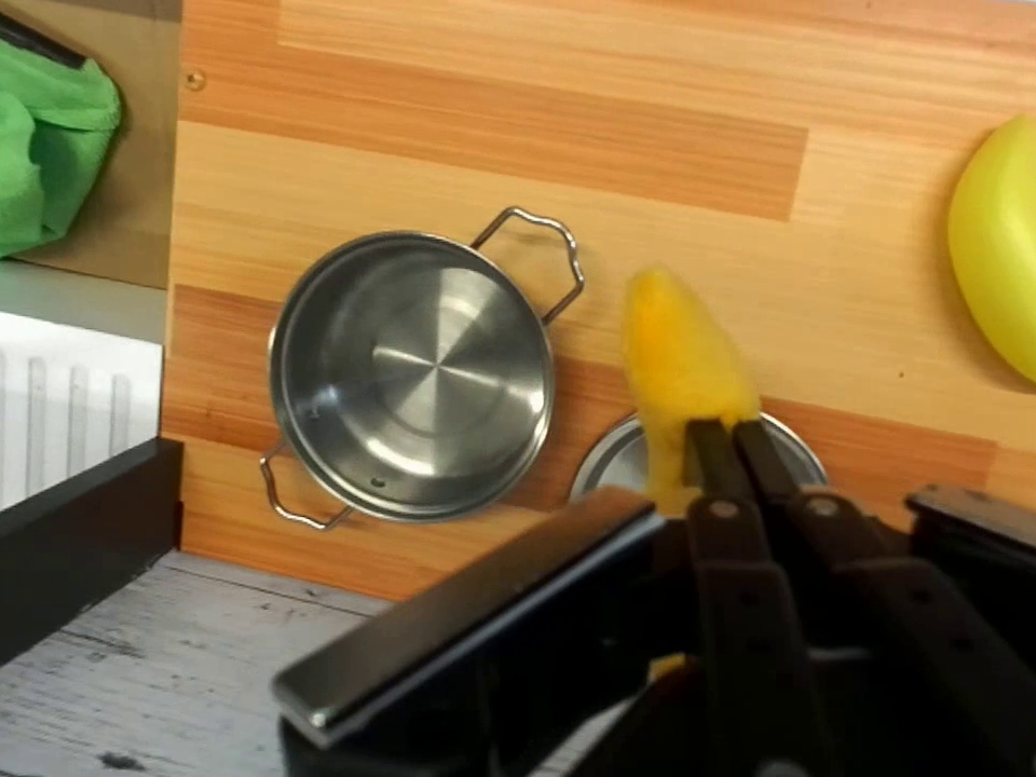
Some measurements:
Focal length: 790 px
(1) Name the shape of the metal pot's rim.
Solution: Round, like a circle
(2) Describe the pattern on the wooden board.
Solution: It is made of joined strips of lighter and darker wood with visible grain lines.
(3) Camera-wise, the item seen at (680, 367) or the upright metal pot seen at (408, 378), which is closer? Use a full sentence.
Solution: Weighing the item seen at (680, 367) against the upright metal pot seen at (408, 378) for camera distance, the nearer is the item seen at (680, 367).
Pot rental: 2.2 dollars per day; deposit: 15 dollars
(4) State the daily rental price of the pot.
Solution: The pot rents for 2.2 dollars per day.
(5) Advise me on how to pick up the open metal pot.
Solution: Grasp it by one or both of its wire side handles and keep it level as you lift.
